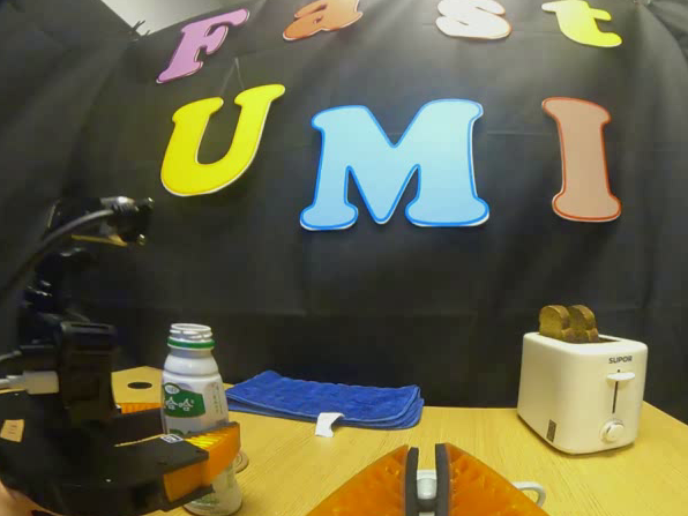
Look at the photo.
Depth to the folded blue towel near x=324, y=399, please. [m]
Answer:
About 0.575m.
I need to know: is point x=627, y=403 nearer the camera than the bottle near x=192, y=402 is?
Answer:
No.
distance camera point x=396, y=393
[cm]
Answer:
About 61.2cm.
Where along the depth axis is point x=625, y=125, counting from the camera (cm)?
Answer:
About 58.6cm.
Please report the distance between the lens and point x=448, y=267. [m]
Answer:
About 0.641m.
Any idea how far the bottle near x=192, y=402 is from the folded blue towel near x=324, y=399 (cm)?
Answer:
About 37.1cm.
